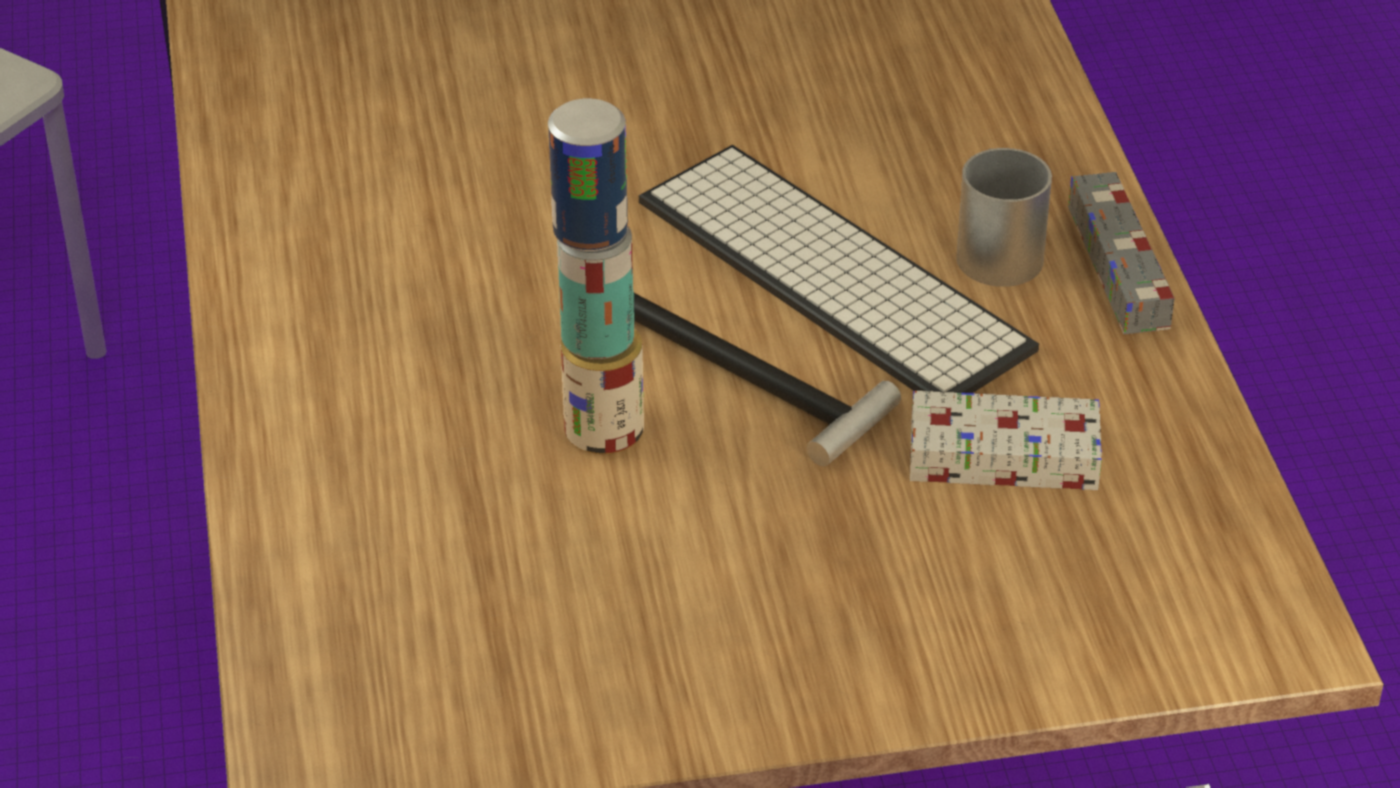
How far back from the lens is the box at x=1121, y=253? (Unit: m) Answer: about 2.85 m
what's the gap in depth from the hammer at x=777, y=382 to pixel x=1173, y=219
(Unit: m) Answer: about 1.60 m
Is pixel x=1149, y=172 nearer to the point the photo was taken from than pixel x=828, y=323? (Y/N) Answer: N
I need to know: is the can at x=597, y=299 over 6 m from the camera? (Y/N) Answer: N
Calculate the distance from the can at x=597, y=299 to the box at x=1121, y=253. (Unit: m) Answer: about 0.58 m
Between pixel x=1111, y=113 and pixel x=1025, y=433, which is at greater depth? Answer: pixel x=1111, y=113
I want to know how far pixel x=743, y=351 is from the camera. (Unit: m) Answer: about 2.77 m
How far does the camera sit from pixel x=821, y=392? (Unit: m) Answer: about 2.72 m
